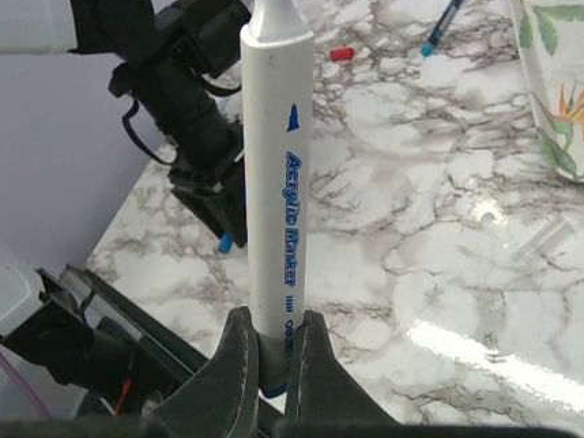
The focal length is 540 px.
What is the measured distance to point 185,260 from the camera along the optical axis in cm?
64.3

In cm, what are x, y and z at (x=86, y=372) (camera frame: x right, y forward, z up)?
(-21.2, 54.6, -15.8)

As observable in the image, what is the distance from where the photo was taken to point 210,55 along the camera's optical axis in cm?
48.0

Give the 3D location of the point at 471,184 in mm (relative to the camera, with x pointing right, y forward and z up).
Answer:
(148, 440, 28)

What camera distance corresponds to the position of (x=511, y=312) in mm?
363

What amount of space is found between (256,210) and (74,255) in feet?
2.62

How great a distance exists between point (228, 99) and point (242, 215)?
0.27 metres

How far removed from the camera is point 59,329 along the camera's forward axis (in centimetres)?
51.1

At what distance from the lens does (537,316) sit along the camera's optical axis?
350 millimetres

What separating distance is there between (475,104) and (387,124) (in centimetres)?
9.1

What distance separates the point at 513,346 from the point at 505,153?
0.542 feet

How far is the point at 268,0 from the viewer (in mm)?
88

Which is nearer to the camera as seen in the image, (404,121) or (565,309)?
(565,309)

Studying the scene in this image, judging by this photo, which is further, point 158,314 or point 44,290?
point 158,314

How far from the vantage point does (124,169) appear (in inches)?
33.65

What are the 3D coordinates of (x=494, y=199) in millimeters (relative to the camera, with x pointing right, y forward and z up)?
(160, 418, 15)

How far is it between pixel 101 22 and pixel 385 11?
35.5 centimetres

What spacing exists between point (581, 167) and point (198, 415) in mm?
383

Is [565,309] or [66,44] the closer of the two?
[565,309]

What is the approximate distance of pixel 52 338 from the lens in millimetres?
508

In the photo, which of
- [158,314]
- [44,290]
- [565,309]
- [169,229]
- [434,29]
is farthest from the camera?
[169,229]

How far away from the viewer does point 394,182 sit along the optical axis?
1.624 ft

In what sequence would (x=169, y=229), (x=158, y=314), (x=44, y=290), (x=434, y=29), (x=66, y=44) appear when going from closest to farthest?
(x=66, y=44) → (x=44, y=290) → (x=434, y=29) → (x=158, y=314) → (x=169, y=229)
